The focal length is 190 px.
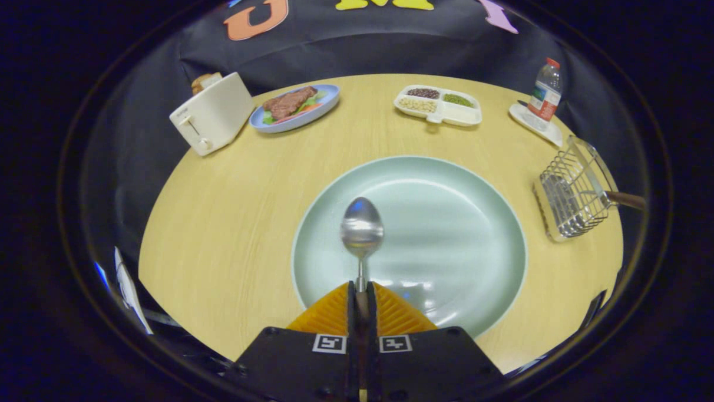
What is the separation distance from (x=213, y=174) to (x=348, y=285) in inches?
12.98

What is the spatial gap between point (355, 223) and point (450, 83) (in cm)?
53.3

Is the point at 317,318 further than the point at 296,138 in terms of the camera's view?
No

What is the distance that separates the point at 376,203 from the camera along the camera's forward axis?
181 mm

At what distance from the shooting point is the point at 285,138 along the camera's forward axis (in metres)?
0.292

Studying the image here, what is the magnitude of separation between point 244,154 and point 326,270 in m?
0.282

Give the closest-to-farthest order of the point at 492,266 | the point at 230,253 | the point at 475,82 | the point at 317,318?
the point at 317,318, the point at 492,266, the point at 230,253, the point at 475,82

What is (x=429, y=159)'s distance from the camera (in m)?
0.179

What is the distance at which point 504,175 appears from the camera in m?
0.183

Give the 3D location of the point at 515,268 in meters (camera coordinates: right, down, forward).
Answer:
(0.133, 0.065, 0.107)

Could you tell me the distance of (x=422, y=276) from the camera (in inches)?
5.32

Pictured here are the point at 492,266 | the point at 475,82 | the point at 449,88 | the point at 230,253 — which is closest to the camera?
the point at 492,266

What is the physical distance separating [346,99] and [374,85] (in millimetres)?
115

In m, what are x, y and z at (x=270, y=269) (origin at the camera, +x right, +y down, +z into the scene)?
(-0.086, 0.076, 0.161)

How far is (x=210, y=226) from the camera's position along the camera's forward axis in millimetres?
204

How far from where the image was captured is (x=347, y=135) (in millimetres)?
268

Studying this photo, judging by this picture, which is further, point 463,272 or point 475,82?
point 475,82

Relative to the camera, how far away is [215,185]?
25.3cm

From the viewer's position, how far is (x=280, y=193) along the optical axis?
218 millimetres

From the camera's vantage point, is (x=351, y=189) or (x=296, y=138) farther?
(x=296, y=138)

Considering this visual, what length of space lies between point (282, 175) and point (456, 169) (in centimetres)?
20.9

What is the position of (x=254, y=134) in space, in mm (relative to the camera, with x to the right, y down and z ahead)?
(-215, -159, 330)

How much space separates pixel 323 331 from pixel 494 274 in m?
0.142
